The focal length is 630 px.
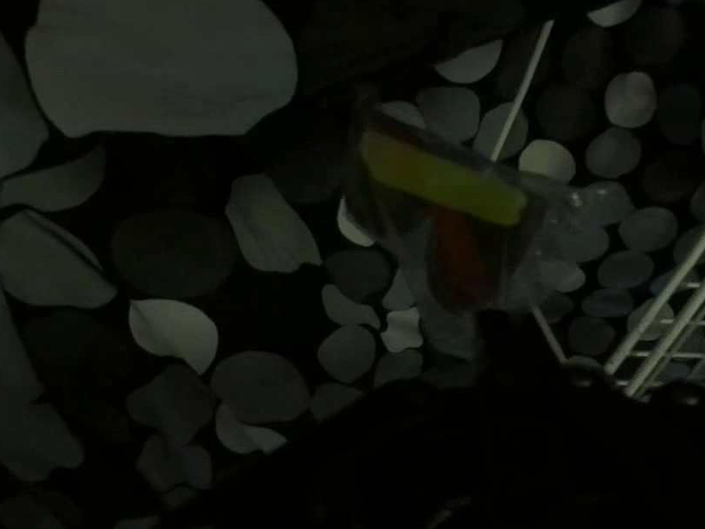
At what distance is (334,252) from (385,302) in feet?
0.254

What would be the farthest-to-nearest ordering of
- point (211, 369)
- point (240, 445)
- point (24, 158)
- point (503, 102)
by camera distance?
point (240, 445) → point (211, 369) → point (503, 102) → point (24, 158)

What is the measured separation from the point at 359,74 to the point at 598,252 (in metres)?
0.286

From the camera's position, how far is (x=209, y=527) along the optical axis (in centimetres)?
8.7

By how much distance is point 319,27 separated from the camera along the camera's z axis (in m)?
0.284

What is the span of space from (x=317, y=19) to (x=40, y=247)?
0.850 ft

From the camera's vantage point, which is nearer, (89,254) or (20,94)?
(20,94)

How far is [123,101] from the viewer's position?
28.7 cm

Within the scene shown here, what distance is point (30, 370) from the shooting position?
0.446 meters

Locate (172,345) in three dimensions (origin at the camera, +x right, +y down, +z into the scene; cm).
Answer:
(-13.8, 6.2, 49.6)

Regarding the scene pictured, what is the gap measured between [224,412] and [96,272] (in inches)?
6.79

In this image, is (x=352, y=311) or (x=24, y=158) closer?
(x=24, y=158)

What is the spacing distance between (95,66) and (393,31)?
0.431 ft

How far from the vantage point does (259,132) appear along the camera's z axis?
0.389 meters

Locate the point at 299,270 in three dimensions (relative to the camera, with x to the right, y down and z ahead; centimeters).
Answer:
(-3.9, 0.5, 47.5)

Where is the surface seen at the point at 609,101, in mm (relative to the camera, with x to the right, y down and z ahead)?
(178, -113, 435)

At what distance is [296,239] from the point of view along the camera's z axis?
1.478 feet

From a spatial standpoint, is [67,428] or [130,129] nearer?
[130,129]

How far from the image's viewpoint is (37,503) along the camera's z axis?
547 mm

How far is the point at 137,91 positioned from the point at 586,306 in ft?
1.378

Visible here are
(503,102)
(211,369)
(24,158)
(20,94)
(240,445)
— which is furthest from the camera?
(240,445)

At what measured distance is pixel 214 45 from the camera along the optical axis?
0.279m

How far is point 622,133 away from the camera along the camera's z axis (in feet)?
1.467
